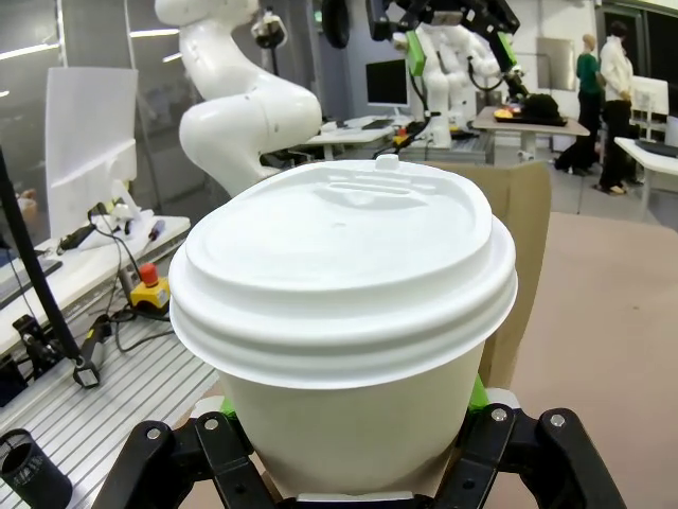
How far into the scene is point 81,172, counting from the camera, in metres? roughly 0.727 m
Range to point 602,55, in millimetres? roughly 2828 mm
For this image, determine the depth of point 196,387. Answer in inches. roughly 21.9 in
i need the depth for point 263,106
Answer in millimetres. roughly 585 mm
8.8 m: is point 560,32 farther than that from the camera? no
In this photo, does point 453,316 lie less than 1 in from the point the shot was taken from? no
